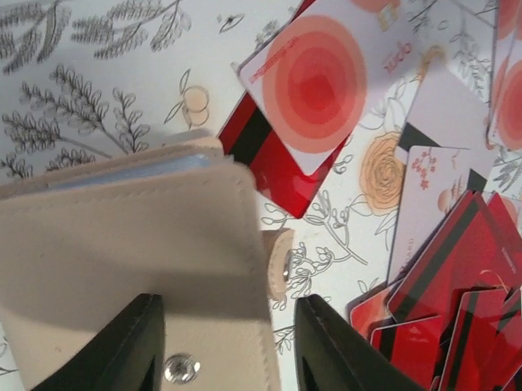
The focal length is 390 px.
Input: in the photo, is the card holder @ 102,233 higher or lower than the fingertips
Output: higher
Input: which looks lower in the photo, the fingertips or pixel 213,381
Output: pixel 213,381
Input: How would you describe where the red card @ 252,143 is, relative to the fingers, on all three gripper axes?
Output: right by 8 mm, up by 19 mm and forward by 68 mm
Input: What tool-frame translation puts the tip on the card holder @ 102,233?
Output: left by 30 mm, up by 21 mm and forward by 4 mm
